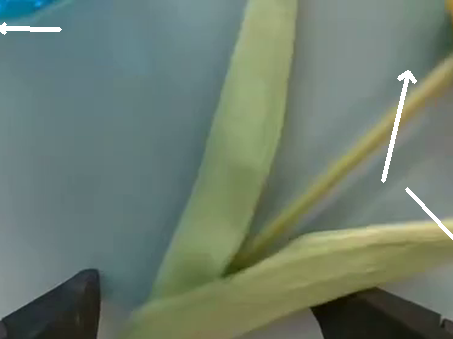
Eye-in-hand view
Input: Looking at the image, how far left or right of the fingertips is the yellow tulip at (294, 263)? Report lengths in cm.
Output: Right 1.5 cm.
